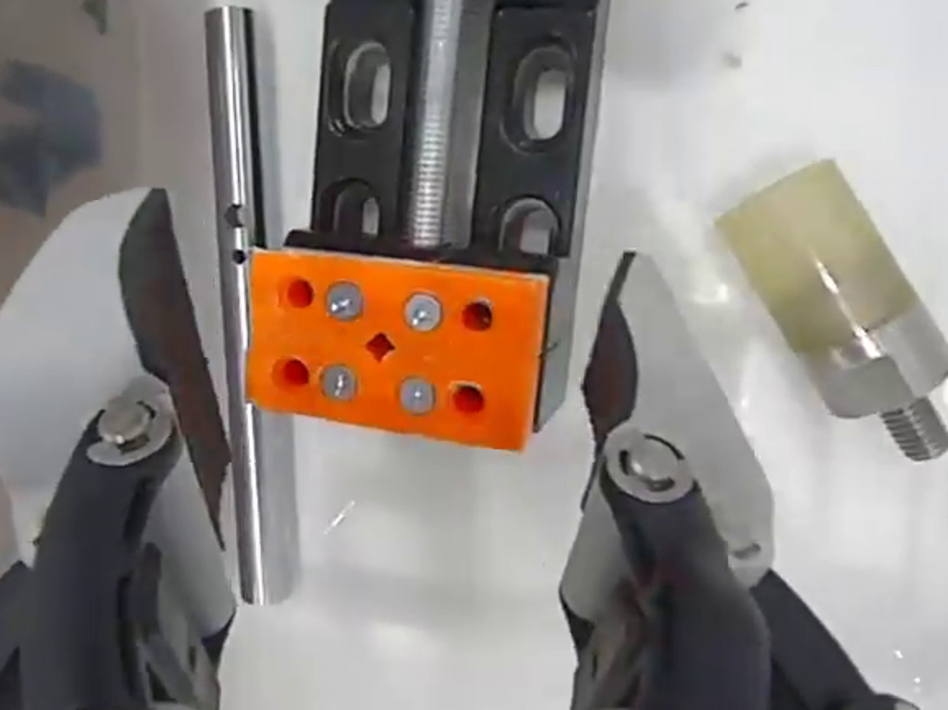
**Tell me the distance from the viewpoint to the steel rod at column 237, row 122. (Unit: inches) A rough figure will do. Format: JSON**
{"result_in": 8}

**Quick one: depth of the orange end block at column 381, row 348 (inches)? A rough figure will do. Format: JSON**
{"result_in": 6}

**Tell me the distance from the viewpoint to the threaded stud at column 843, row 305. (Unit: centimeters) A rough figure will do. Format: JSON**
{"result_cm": 14}

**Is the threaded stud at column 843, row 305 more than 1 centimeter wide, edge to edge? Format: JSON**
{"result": true}

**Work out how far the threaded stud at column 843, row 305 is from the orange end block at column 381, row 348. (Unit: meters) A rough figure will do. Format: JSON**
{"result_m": 0.09}

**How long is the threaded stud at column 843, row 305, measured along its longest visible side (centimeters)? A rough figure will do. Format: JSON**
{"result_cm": 6}

